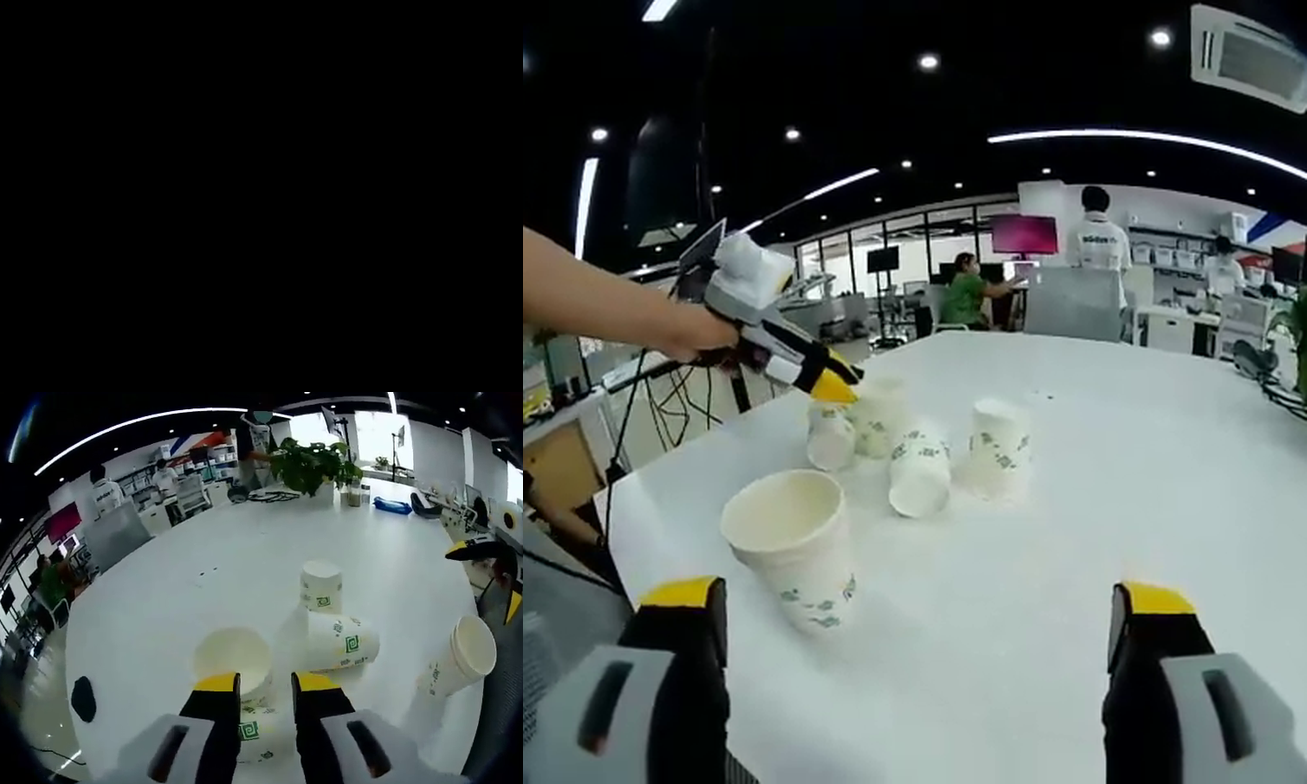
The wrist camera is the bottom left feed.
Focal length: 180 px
<question>Distance, the spot at pixel (181,680) to the tipped paper cup seen at (254,737)?
1: 28 cm
2: 15 cm</question>
<answer>2</answer>
<question>How far from the camera would you say the tipped paper cup seen at (254,737) is?
1: 6 cm
2: 11 cm
3: 3 cm
4: 20 cm</question>
<answer>2</answer>
<question>depth of the spot at pixel (223,464)
1: 283 cm
2: 484 cm</question>
<answer>2</answer>
<question>Estimate the camera's range to the spot at pixel (376,470).
1: 423 cm
2: 723 cm
3: 145 cm
4: 247 cm</question>
<answer>4</answer>
<question>From the camera, how far is the spot at pixel (181,680)?
1: 11 cm
2: 5 cm
3: 22 cm</question>
<answer>3</answer>
